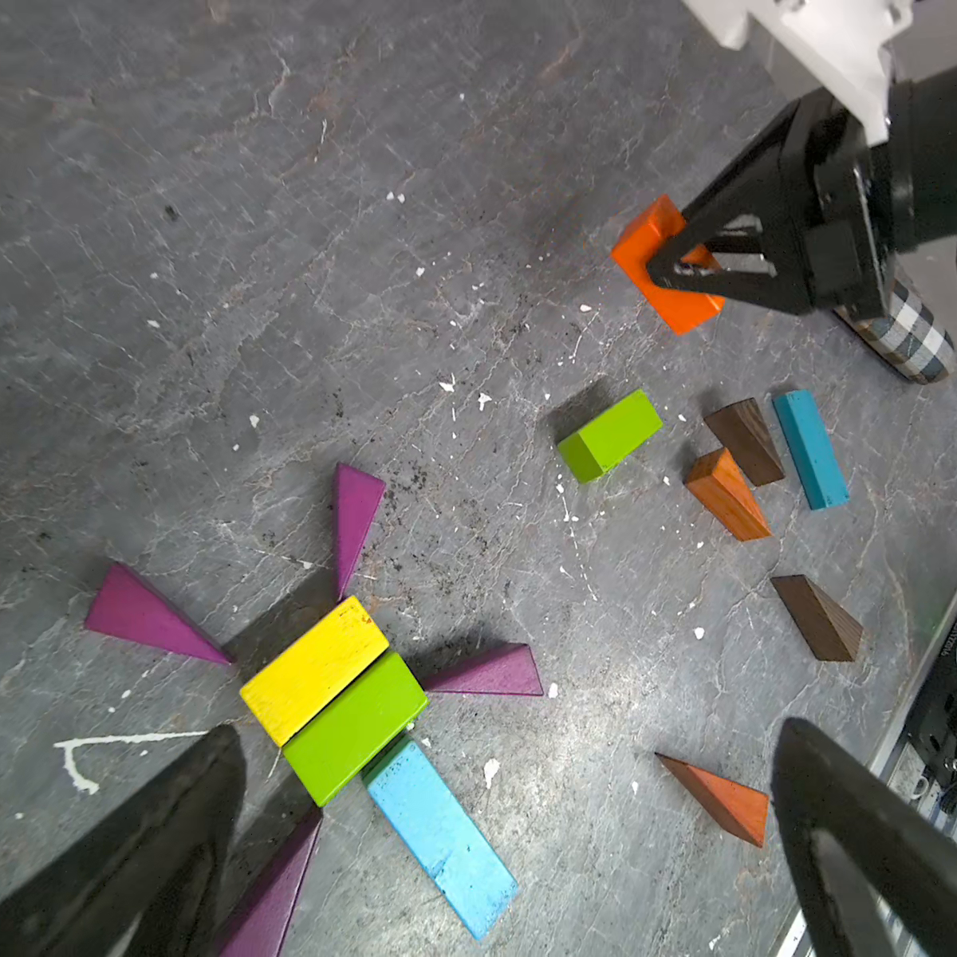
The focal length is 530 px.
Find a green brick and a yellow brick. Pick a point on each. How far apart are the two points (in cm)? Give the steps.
Green brick: pixel (380, 702), depth ≈ 24.5 cm
Yellow brick: pixel (296, 686), depth ≈ 23.4 cm
Offset in the image plane ≈ 3.6 cm
Depth offset = 24.5 − 23.4 = 1.1 cm
Distance = √(offset in the image plane² + depth offset²) = √(3.6² + 1.1²) = 3.8 cm
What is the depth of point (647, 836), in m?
0.304
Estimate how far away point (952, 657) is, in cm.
42.4
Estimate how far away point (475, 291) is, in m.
0.356
